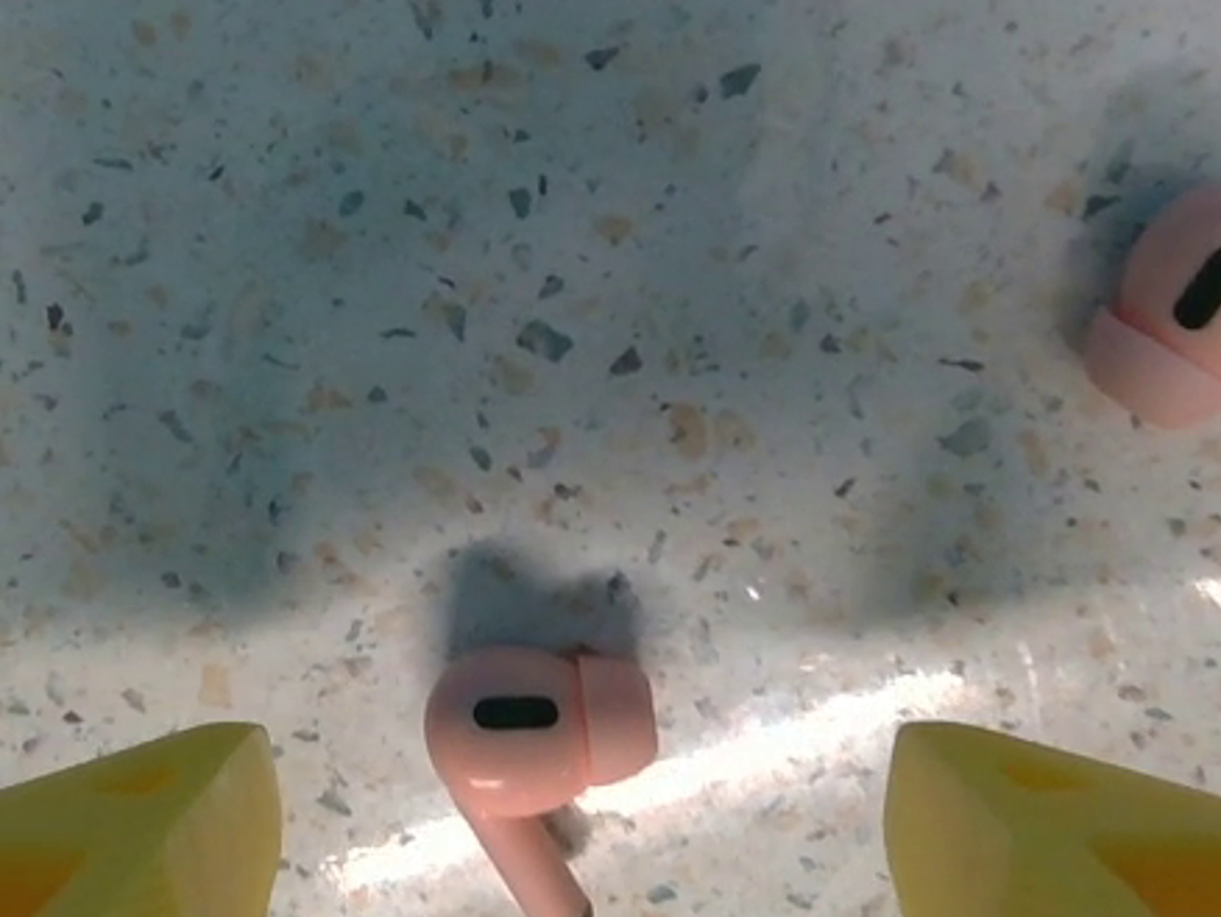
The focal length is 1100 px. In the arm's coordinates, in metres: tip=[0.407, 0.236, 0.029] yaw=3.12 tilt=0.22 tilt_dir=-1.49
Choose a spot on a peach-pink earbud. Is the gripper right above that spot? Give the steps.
Peach-pink earbud: pixel (525, 726)
Spot straight below the gripper: (581, 749)
Offset right in the picture ≈ -0.005 m
Offset up in the picture ≈ 0.003 m
Picture right, in the arm's axes = (cos(yaw), sin(yaw)) = (cos(3.12), sin(3.12)) = (-1.000, 0.022)
Picture up, in the arm's axes = (-sin(yaw), cos(yaw)) = (-0.022, -1.000)
Move = offset right × picture right + offset up × picture up = -0.005 × (-1.000, 0.022) + 0.003 × (-0.022, -1.000) = (0.005, -0.003) m
Goal = tip + move = (0.407, 0.236) + (0.005, -0.003) = (0.412, 0.233) m
Length of the move = √(0.005² + (-0.003)²) = 0.006 m
Lined up (within 0.02 m)? 0.006 < 0.02, so yes
